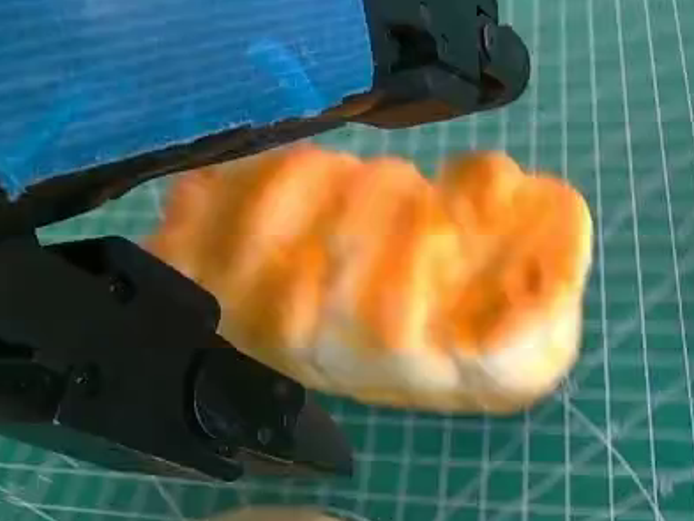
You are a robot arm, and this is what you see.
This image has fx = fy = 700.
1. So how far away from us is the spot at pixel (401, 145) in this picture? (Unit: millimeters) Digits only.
231
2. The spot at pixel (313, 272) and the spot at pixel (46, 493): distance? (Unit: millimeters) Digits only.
96
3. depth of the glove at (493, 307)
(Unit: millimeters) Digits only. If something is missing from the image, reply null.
null
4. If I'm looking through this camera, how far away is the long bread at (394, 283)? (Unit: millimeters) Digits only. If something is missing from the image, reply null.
152
